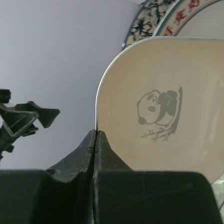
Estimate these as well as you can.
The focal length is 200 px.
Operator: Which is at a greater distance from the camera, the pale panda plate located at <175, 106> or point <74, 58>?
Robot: Point <74, 58>
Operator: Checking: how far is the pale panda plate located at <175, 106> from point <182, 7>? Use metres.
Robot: 0.087 metres
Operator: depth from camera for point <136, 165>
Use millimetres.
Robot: 190 millimetres
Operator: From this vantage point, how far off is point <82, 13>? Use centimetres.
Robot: 80.3 centimetres
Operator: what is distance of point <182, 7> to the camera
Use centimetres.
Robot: 16.9 centimetres
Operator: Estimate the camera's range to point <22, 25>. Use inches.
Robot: 30.0 inches
